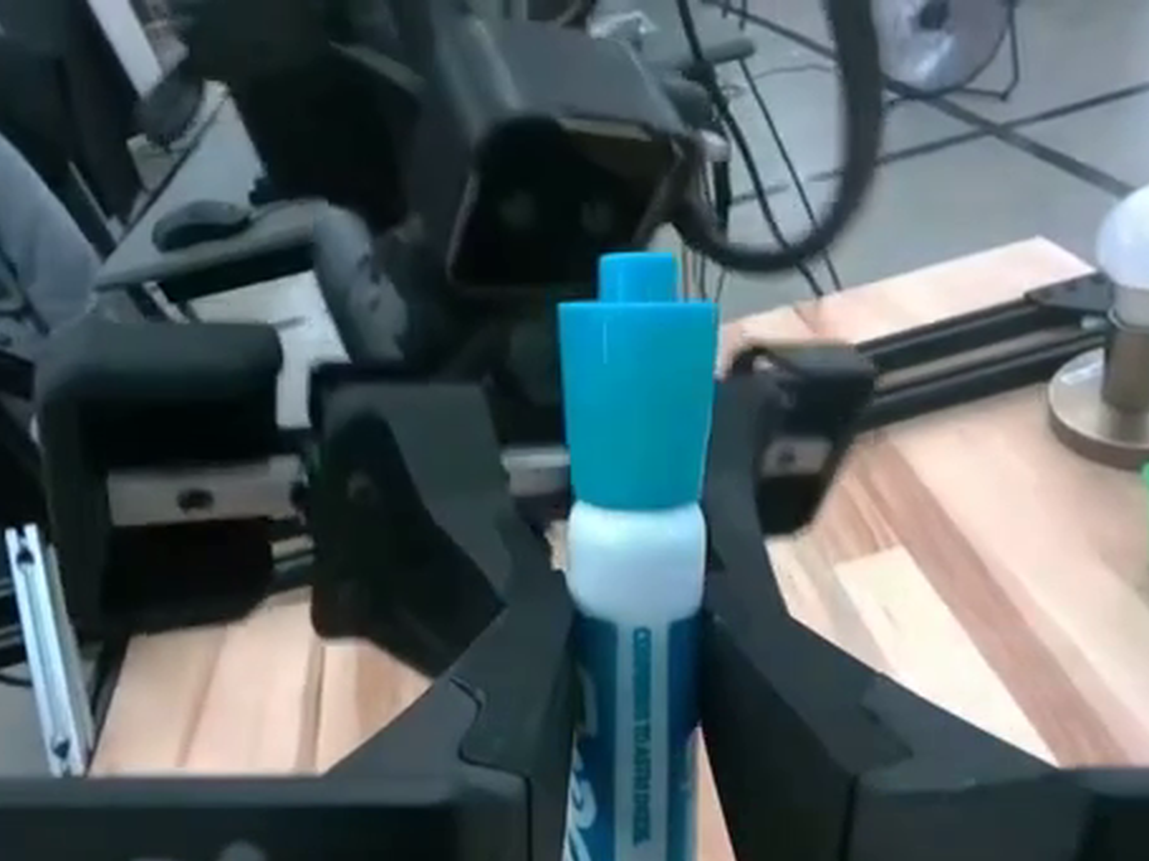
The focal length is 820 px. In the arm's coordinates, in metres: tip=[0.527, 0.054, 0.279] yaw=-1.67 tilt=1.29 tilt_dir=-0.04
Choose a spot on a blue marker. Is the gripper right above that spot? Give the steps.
Blue marker: pixel (637, 337)
Where the gripper would land: (631, 598)
Offset right in the image ≈ 0.005 m
Offset up in the image ≈ 0.000 m
Image right, in the arm's axes = (cos(yaw), sin(yaw)) = (cos(-1.67), sin(-1.67)) = (-0.099, -0.995)
Image up, in the arm's axes = (-sin(yaw), cos(yaw)) = (0.995, -0.099)
Move = offset right · image right + offset up · image up = 0.005 · (-0.099, -0.995) + 0.000 · (0.995, -0.099) = (0.000, -0.005) m
Goal = tip + move = (0.527, 0.054) + (0.000, -0.005) = (0.527, 0.049) m
Distance to move = √(0.000² + (-0.005)²) = 0.005 m
Lined up (within 0.02 m)? 0.005 < 0.02, so yes
